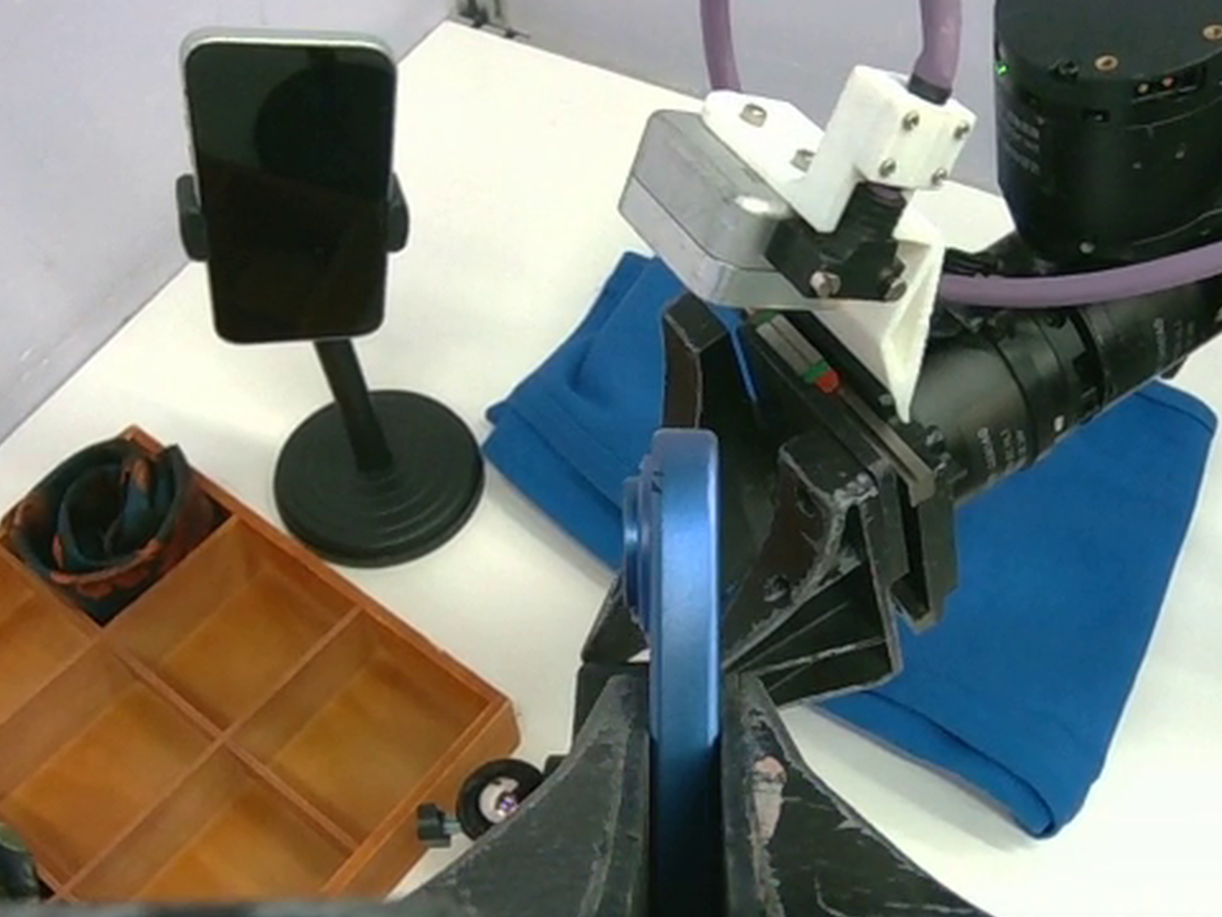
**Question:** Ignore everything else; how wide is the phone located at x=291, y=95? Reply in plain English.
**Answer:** To grasp the phone located at x=291, y=95, the gripper must open about 6.9 cm.

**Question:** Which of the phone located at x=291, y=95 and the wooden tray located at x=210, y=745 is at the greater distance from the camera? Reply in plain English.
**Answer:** Between the phone located at x=291, y=95 and the wooden tray located at x=210, y=745, the more distant from the lens is the wooden tray.

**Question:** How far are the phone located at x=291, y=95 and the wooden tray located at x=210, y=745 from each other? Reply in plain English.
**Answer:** Between the phone located at x=291, y=95 and the wooden tray located at x=210, y=745, the distance is 29.9 cm.

